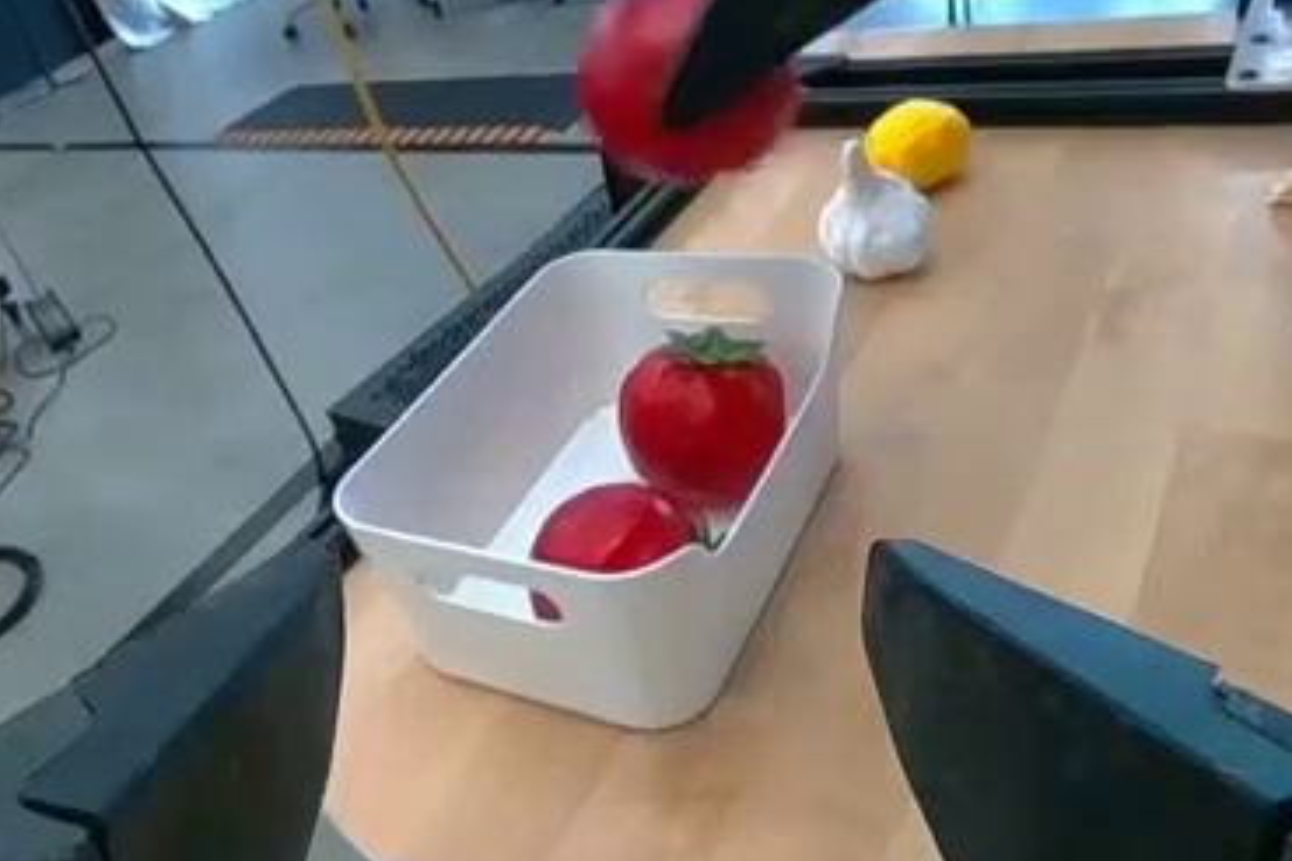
If a scanner read this picture from top to bottom, which of the red fruit near (698, 397) or the garlic bulb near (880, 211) would get scanned last?
The red fruit.

If a horizontal line sweeps up the photo from its bottom edge, which would it touch first, the red fruit near (698, 397) or the garlic bulb?
The red fruit.

Which would need the smaller protective sleeve, the garlic bulb or the white basket near (498, 449)?
The garlic bulb.

If a printed copy of the photo were rotated by 180 degrees once, where would the garlic bulb be, right or left?
Left.

Looking at a transparency of this image from the side where it reads correctly, is the garlic bulb to the left or right?
Right.

